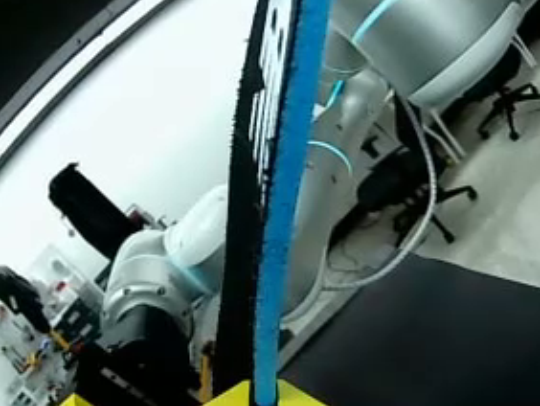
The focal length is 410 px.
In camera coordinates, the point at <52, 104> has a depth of 2.92 meters.
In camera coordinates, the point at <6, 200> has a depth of 2.87 meters.
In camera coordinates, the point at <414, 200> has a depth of 2.48 meters.
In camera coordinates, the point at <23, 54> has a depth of 2.51 meters.
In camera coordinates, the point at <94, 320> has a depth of 2.61 meters.
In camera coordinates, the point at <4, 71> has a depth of 2.49 meters.
